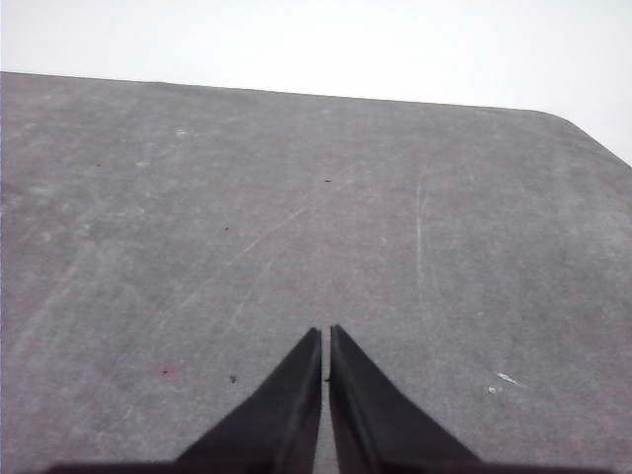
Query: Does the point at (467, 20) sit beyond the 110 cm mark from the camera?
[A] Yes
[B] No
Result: B
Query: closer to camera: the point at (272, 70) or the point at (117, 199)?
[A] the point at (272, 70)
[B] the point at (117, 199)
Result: B
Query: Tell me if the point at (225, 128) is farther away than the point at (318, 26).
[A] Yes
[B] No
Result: B
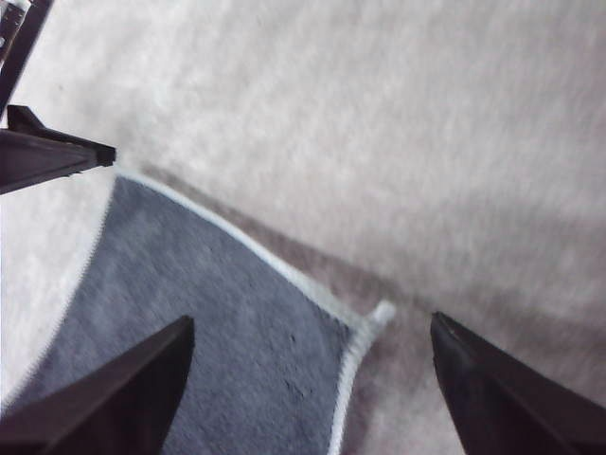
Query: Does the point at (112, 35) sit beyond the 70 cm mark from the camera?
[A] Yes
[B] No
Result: B
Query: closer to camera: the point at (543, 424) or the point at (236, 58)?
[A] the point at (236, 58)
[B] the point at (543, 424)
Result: B
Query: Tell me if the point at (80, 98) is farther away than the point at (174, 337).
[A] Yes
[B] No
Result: A
